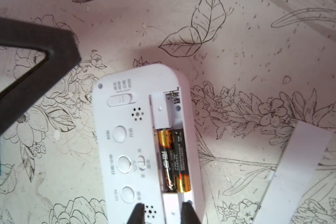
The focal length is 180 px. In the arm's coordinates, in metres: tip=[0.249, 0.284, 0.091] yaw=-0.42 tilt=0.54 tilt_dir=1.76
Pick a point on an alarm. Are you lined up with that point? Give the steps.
Alarm: at (148, 153)
Going straight down, the gripper lands at: (181, 182)
Error right in the image ≈ -0.025 m
Error up in the image ≈ 0.019 m
Image right, in the arm's axes = (cos(yaw), sin(yaw)) = (cos(-0.42), sin(-0.42)) = (0.913, -0.408)
Image up, in the arm's axes = (-sin(yaw), cos(yaw)) = (0.408, 0.913)
Move = error right · image right + error up · image up = -0.025 · (0.913, -0.408) + 0.019 · (0.408, 0.913) = (-0.015, 0.028) m
New position = tip + move = (0.249, 0.284) + (-0.015, 0.028) = (0.234, 0.312) m
Length of the move = √((-0.015)² + 0.028²) = 0.032 m
Lined up (within 0.02 m)? 0.032 ≥ 0.02, so no
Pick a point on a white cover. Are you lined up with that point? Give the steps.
White cover: at (292, 182)
Going straight down, the gripper lands at: (181, 182)
Error right in the image ≈ 0.080 m
Error up in the image ≈ -0.004 m
Image right, in the arm's axes = (cos(yaw), sin(yaw)) = (cos(-0.42), sin(-0.42)) = (0.913, -0.408)
Image up, in the arm's axes = (-sin(yaw), cos(yaw)) = (0.408, 0.913)
Move = error right · image right + error up · image up = 0.080 · (0.913, -0.408) + (-0.004) · (0.408, 0.913) = (0.071, -0.036) m
New position = tip + move = (0.249, 0.284) + (0.071, -0.036) = (0.320, 0.248) m
Length of the move = √(0.071² + (-0.036)²) = 0.080 m
Lined up (within 0.02 m)? 0.080 ≥ 0.02, so no
